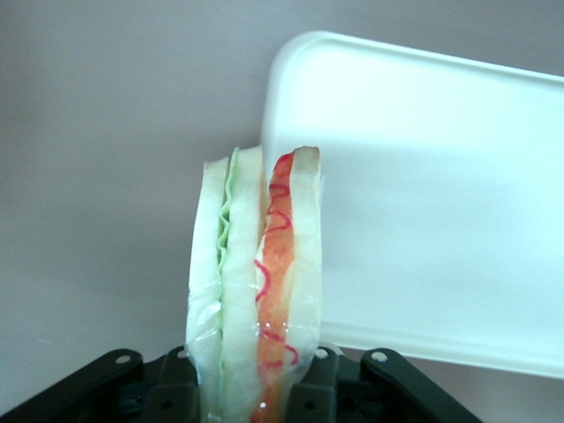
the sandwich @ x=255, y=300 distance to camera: 0.110 metres
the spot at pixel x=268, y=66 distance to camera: 0.253 metres
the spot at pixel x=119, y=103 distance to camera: 0.265 metres
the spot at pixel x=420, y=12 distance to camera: 0.238 metres
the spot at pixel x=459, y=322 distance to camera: 0.333 metres
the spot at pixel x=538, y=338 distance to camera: 0.338 metres
